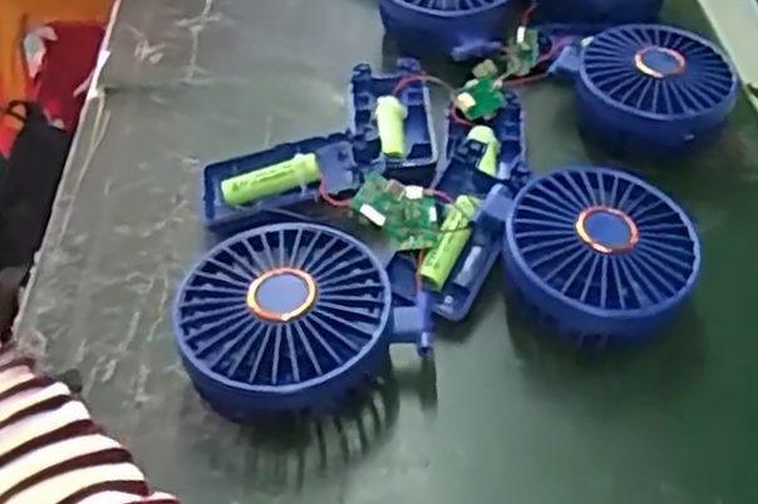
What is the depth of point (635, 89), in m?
0.482
